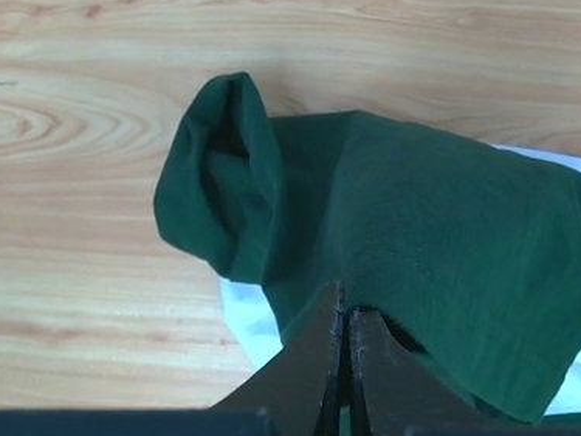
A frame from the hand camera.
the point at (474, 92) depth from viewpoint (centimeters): 33.2
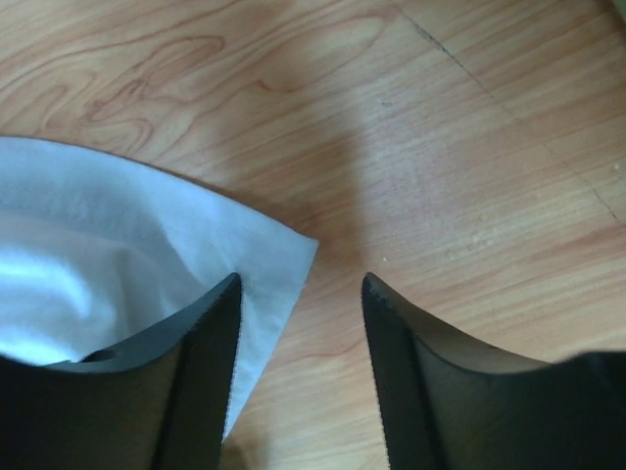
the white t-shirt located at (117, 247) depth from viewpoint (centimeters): 13.6
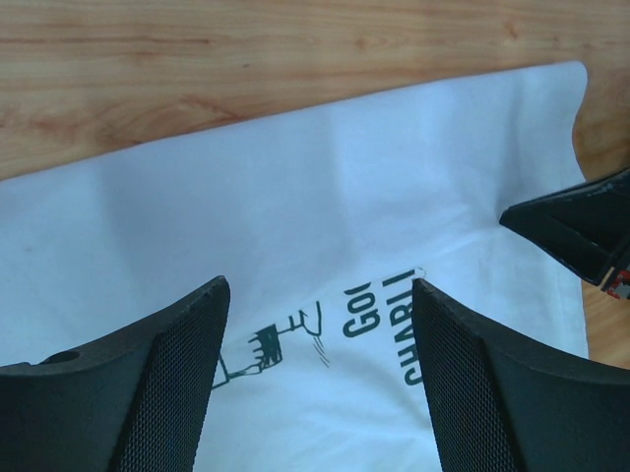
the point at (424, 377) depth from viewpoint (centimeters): 13.1
